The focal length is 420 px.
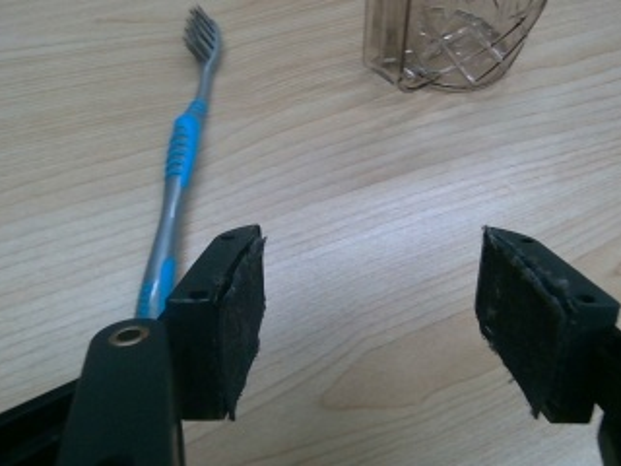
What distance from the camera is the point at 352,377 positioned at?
145 millimetres

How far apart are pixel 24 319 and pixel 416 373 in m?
0.140

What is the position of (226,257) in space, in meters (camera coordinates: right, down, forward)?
(-0.017, 0.005, 0.087)

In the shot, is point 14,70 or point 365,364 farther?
point 14,70

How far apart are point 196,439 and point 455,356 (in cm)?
9.1

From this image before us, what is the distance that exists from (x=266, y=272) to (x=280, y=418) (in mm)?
52

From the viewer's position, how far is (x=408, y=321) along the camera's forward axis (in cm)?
15.4

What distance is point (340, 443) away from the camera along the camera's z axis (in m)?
0.135

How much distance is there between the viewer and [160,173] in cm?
18.5

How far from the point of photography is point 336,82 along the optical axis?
0.213m

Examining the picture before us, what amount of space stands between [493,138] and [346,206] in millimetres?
82

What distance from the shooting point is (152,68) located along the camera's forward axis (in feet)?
0.708

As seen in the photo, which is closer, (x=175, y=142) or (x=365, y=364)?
(x=365, y=364)

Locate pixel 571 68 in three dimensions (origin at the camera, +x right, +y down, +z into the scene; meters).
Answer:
(0.142, -0.089, 0.221)

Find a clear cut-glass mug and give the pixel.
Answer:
[449,45]

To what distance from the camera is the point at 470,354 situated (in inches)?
5.84

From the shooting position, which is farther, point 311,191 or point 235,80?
point 235,80

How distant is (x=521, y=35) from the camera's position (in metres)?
0.189
